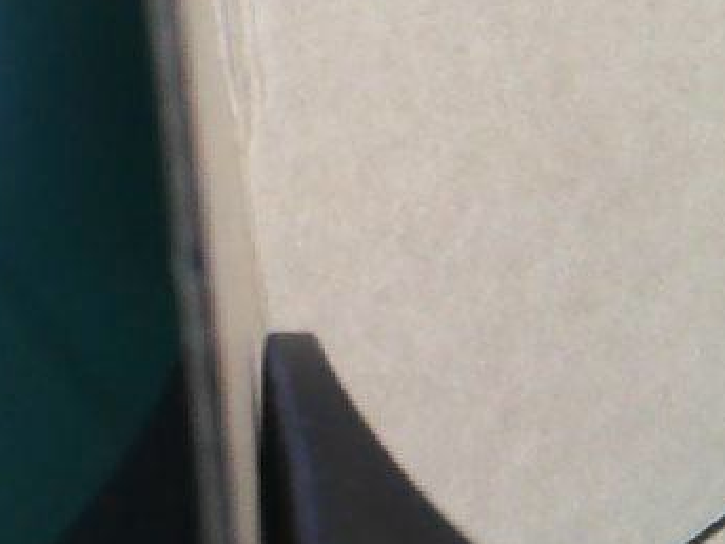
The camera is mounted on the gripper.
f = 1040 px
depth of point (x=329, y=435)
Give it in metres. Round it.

About 0.09 metres

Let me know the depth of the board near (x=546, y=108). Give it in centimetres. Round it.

About 24 centimetres

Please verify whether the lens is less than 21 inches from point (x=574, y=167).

Yes

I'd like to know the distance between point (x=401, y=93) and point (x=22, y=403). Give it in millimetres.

About 102 millimetres

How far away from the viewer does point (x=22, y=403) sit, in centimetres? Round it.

About 20 centimetres

